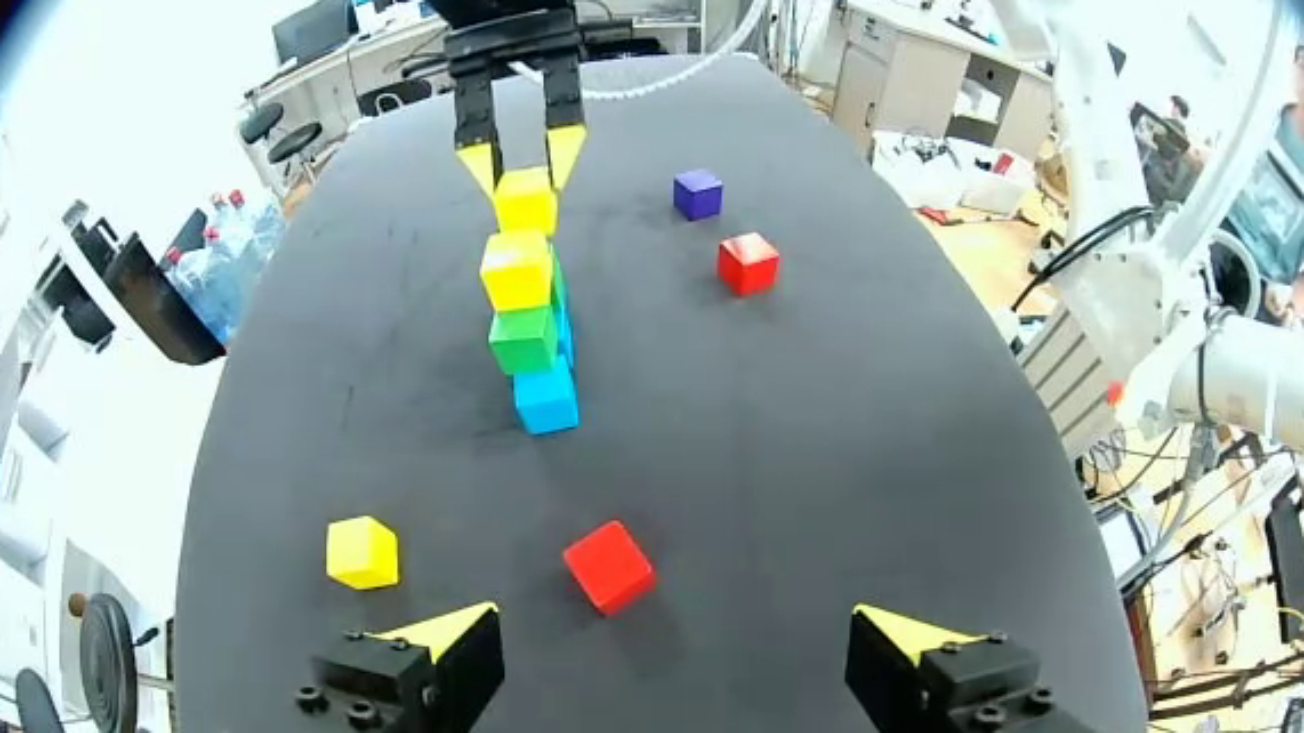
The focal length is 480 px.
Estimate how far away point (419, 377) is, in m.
0.291
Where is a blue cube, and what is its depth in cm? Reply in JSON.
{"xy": [546, 403], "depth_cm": 24.8}
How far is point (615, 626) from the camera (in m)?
0.219
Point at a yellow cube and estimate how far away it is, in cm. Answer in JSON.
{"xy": [359, 542], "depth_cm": 20.5}
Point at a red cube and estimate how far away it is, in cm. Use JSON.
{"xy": [608, 562], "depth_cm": 20.5}
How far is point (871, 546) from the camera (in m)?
0.238
